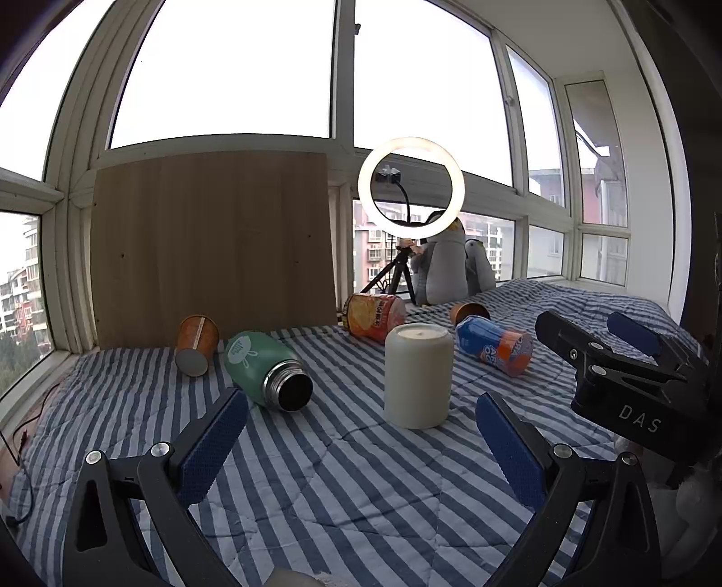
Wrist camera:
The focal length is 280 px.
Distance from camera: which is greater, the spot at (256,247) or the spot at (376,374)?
the spot at (256,247)
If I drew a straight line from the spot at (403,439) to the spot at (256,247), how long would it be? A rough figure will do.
46cm
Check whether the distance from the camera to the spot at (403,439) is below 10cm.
no
